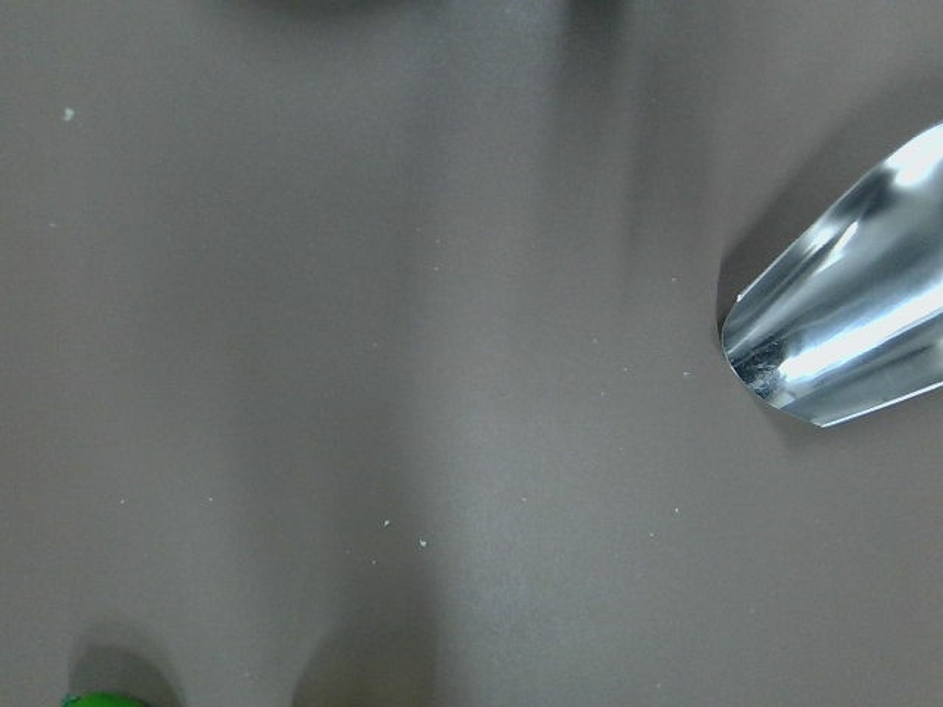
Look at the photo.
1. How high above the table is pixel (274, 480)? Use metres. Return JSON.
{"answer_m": 0.000}
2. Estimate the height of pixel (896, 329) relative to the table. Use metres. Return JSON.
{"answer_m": 0.016}
